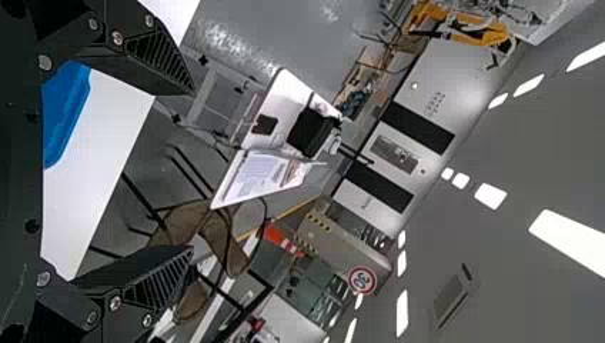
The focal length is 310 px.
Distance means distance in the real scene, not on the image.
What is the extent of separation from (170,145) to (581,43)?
6134 mm

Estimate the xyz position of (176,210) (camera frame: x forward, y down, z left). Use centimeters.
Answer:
(149.2, 19.8, 61.5)

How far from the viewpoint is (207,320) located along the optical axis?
16.223ft

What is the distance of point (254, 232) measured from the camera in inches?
186.88

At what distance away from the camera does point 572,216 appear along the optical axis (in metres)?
2.594

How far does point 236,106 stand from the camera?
2.272m

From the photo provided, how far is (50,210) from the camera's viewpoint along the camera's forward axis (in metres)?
0.515

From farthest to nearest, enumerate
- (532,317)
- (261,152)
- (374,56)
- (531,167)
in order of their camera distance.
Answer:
(374,56) → (531,167) → (532,317) → (261,152)

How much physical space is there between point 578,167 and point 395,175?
5.885 metres

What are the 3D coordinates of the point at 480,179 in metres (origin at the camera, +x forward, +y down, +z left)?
(5.364, 0.164, -3.089)

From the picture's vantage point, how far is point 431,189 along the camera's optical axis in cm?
858.8

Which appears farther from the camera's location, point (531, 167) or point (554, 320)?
point (531, 167)

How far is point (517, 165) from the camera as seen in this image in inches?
167.67

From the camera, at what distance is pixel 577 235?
2.407m

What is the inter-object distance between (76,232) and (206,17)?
135.9 centimetres

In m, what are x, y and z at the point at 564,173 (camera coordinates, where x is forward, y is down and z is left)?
(3.088, 0.037, -2.636)

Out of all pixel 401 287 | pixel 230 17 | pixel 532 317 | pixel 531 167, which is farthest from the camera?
pixel 401 287

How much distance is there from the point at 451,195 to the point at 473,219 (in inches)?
76.46

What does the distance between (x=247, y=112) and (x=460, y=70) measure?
762.7 cm

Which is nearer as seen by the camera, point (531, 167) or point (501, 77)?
point (531, 167)

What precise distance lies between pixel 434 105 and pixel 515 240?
583.6 centimetres

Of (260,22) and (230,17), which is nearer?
(230,17)

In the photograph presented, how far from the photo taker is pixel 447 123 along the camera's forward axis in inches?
325.53
